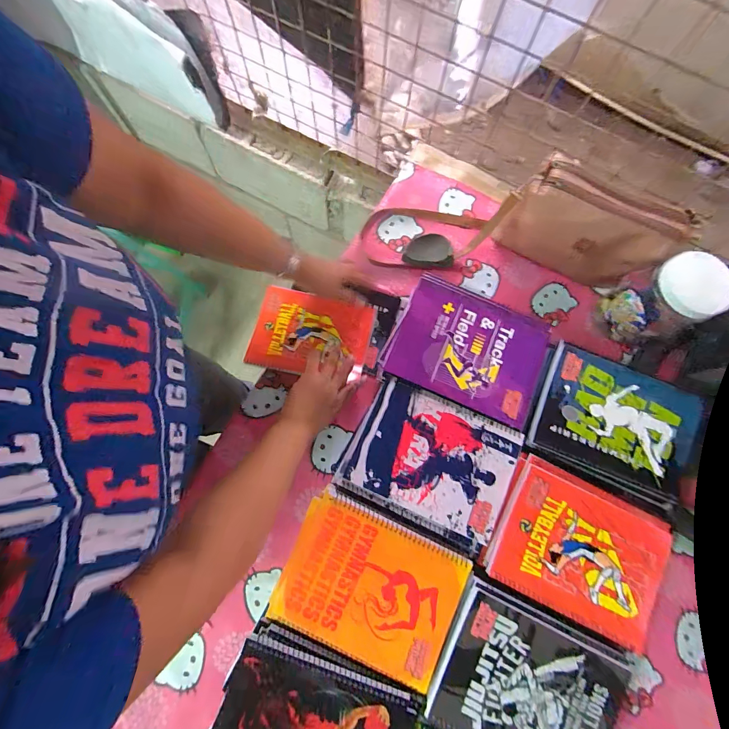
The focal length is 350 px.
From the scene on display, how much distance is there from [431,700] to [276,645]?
18.6cm

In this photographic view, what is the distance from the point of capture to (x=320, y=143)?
2.901 ft

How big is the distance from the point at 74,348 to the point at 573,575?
0.55 meters

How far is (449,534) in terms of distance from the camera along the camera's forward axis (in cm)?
43.8

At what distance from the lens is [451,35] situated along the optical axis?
53.4cm

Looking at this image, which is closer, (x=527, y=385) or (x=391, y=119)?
(x=527, y=385)

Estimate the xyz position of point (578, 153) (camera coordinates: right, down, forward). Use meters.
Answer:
(0.364, -0.358, 0.594)

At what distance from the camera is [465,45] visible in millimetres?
535

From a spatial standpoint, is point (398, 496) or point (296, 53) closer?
point (398, 496)

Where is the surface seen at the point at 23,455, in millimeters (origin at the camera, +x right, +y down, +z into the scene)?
(-171, 46, 176)

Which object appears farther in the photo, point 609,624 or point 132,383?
point 609,624

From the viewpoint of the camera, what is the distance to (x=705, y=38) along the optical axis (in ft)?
1.32

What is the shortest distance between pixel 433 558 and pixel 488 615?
0.09m

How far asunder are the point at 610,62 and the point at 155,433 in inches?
27.16

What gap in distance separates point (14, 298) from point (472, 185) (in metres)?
0.71

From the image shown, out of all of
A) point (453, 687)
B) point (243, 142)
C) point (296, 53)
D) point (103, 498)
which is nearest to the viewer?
point (103, 498)

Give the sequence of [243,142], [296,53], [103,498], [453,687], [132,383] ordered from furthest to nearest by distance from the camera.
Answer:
[243,142], [296,53], [453,687], [132,383], [103,498]

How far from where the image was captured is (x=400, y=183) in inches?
27.14

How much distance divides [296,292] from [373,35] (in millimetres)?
448

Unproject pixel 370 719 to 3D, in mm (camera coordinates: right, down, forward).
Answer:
(7, 395, 389)

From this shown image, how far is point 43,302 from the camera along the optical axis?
18.8cm

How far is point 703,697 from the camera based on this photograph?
499 millimetres

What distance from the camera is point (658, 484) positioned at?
0.45 m
